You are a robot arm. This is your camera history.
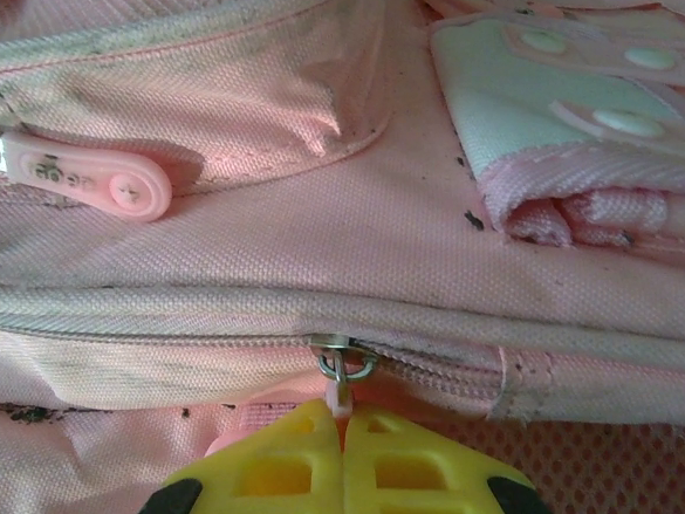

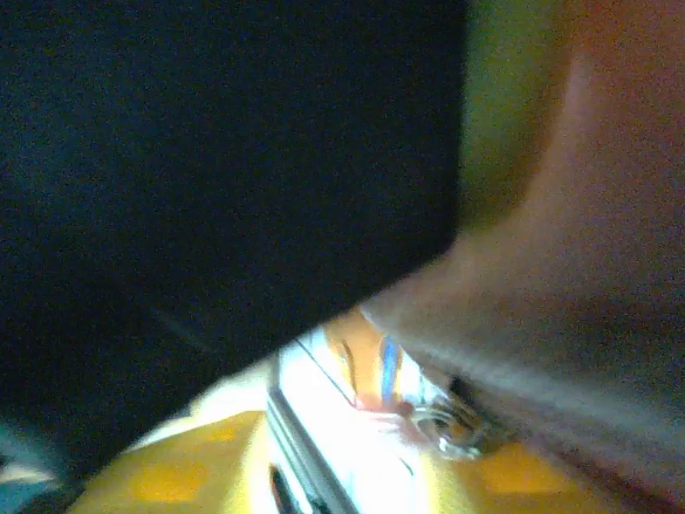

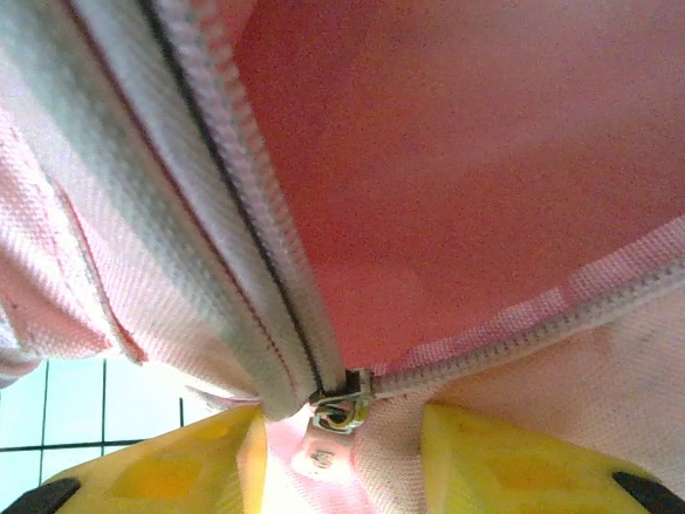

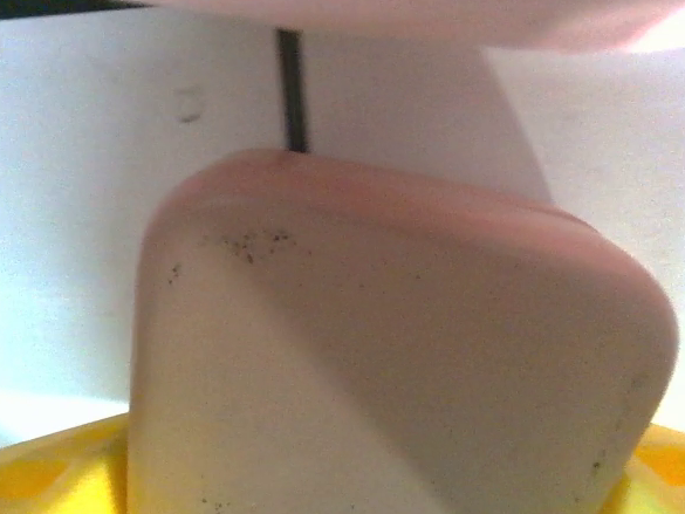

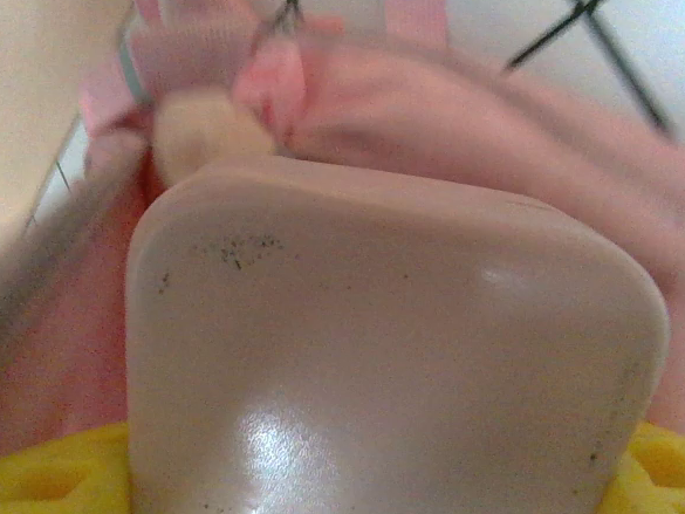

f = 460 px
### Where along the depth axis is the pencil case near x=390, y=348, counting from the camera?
62 millimetres, roughly.

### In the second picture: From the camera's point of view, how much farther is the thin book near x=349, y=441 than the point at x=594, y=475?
The thin book near x=349, y=441 is farther by 374 millimetres.

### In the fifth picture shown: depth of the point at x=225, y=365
Somewhere near 63 millimetres.

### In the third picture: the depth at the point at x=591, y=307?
82 millimetres, roughly.

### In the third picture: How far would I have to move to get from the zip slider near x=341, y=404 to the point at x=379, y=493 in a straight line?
Estimated: 23 millimetres.

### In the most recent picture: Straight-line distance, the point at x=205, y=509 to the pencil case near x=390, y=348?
About 38 millimetres apart.

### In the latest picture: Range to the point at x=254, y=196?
Roughly 60 millimetres.

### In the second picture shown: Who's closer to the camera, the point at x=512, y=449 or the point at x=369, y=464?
It looks like the point at x=512, y=449 is nearer.

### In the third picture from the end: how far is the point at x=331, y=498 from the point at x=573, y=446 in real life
Looks like 59 millimetres.

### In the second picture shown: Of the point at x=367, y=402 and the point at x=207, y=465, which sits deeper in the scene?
The point at x=367, y=402 lies farther out.

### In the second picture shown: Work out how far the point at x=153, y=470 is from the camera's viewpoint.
69 millimetres or so.

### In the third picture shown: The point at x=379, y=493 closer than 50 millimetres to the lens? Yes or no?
No.

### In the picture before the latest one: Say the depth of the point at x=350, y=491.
Its depth is about 66 millimetres.

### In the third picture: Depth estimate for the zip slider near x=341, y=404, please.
Approximately 92 millimetres.

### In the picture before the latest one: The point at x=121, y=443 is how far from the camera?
The point at x=121, y=443 sits about 76 millimetres away.

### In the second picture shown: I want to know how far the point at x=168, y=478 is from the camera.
71 millimetres from the camera.

